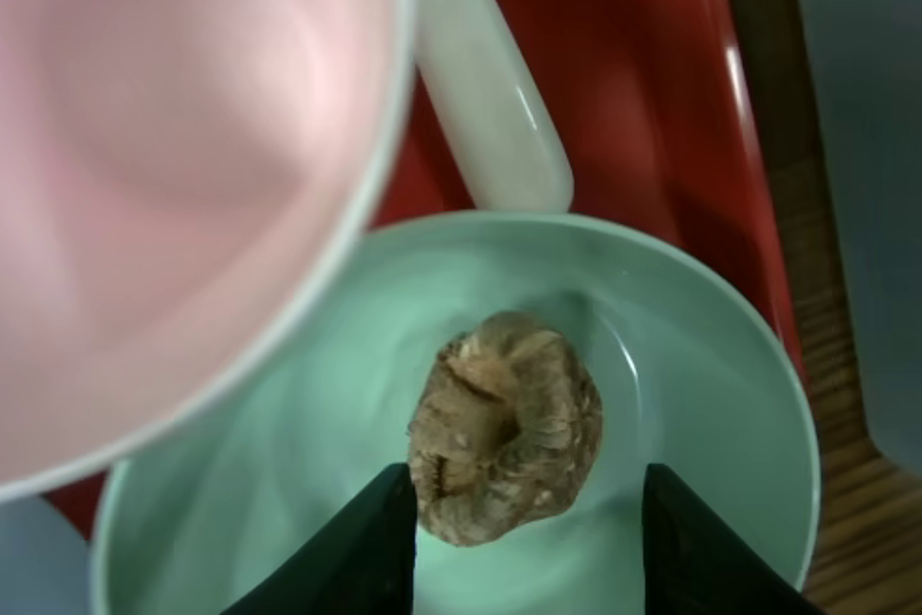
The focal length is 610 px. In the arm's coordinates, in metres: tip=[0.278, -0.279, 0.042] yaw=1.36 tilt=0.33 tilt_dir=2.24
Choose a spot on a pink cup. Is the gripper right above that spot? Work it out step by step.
Pink cup: pixel (172, 75)
Where the gripper would land: (512, 456)
Error right in the picture ≈ -0.059 m
Error up in the picture ≈ 0.067 m
Picture right, in the arm's axes = (cos(yaw), sin(yaw)) = (cos(1.36), sin(1.36)) = (0.209, 0.978)
Picture up, in the arm's axes = (-sin(yaw), cos(yaw)) = (-0.978, 0.209)
Move = error right × picture right + error up × picture up = -0.059 × (0.209, 0.978) + 0.067 × (-0.978, 0.209) = (-0.078, -0.044) m
New position = tip + move = (0.278, -0.279) + (-0.078, -0.044) = (0.200, -0.323) m
Length of the move = √((-0.078)² + (-0.044)²) = 0.090 m
Lined up (within 0.02 m)? 0.090 ≥ 0.02, so no
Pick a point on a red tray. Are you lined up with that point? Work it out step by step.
Red tray: pixel (614, 6)
Where the gripper would land: (512, 456)
Error right in the picture ≈ 0.027 m
Error up in the picture ≈ 0.084 m
Picture right, in the arm's axes = (cos(yaw), sin(yaw)) = (cos(1.36), sin(1.36)) = (0.209, 0.978)
Picture up, in the arm's axes = (-sin(yaw), cos(yaw)) = (-0.978, 0.209)
Move = error right × picture right + error up × picture up = 0.027 × (0.209, 0.978) + 0.084 × (-0.978, 0.209) = (-0.077, 0.044) m
New position = tip + move = (0.278, -0.279) + (-0.077, 0.044) = (0.201, -0.235) m
Length of the move = √((-0.077)² + 0.044²) = 0.089 m
Lined up (within 0.02 m)? 0.089 ≥ 0.02, so no
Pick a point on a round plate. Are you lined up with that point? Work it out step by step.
Round plate: pixel (223, 496)
Where the gripper would land: (512, 456)
Error right in the picture ≈ -0.054 m
Error up in the picture ≈ -0.012 m
Picture right, in the arm's axes = (cos(yaw), sin(yaw)) = (cos(1.36), sin(1.36)) = (0.209, 0.978)
Picture up, in the arm's axes = (-sin(yaw), cos(yaw)) = (-0.978, 0.209)
Move = error right × picture right + error up × picture up = -0.054 × (0.209, 0.978) + (-0.012) × (-0.978, 0.209) = (0.000, -0.055) m
New position = tip + move = (0.278, -0.279) + (0.000, -0.055) = (0.278, -0.334) m
Length of the move = √(0.000² + (-0.055)²) = 0.055 m
Lined up (within 0.02 m)? 0.055 ≥ 0.02, so no
